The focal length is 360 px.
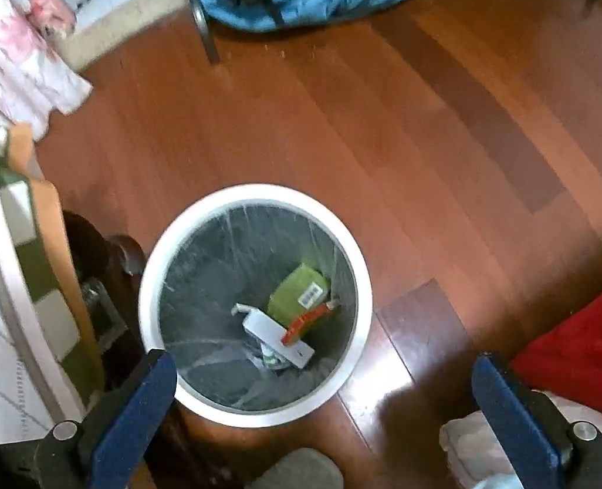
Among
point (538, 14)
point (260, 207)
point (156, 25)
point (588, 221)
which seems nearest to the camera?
point (260, 207)

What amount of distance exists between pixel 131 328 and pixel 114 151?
45.1 centimetres

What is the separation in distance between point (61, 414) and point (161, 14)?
1.156 metres

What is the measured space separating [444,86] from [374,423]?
69.5cm

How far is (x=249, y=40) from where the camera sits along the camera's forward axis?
82.5 centimetres

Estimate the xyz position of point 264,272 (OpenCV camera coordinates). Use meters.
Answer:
(-0.052, 0.041, 0.524)

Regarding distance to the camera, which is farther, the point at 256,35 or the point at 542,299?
the point at 256,35

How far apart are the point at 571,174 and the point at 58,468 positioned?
2.793ft

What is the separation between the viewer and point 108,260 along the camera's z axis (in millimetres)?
615

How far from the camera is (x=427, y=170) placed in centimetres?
64.9

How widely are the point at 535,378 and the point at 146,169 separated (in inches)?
32.10

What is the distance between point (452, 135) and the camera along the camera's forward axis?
66.4cm

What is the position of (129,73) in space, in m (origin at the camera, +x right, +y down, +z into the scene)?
(-0.492, -0.483, 0.867)

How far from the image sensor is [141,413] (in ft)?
0.277

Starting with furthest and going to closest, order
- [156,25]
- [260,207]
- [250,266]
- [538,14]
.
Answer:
[156,25] → [538,14] → [250,266] → [260,207]

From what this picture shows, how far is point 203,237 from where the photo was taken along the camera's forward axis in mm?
412

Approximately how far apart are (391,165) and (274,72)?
1.184ft

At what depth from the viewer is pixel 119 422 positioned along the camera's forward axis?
72mm

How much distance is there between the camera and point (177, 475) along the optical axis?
53.2 cm

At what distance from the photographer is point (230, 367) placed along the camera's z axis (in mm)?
458

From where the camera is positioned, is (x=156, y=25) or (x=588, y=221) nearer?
(x=588, y=221)

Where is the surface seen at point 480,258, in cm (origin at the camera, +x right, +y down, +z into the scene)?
(31.7, 2.3, 58.6)

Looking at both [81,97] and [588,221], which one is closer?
[588,221]
